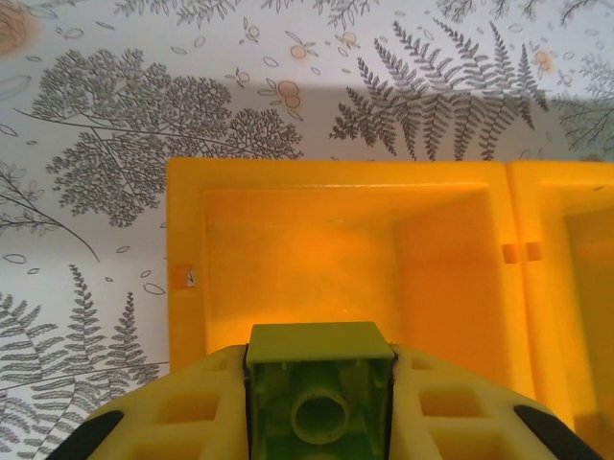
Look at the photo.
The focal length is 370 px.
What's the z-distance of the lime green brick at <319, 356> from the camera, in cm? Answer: 7.7 centimetres
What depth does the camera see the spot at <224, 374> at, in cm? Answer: 7.6 centimetres
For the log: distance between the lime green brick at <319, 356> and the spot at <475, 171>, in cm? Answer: 9.6 centimetres
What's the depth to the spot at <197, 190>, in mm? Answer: 111 millimetres
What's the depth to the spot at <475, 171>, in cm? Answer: 13.6 centimetres
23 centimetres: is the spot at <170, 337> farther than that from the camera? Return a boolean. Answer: false
